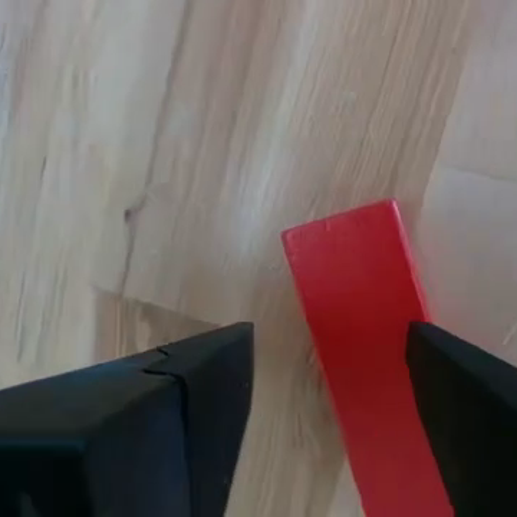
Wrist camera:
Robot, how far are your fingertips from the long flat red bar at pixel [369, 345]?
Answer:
1.0 cm
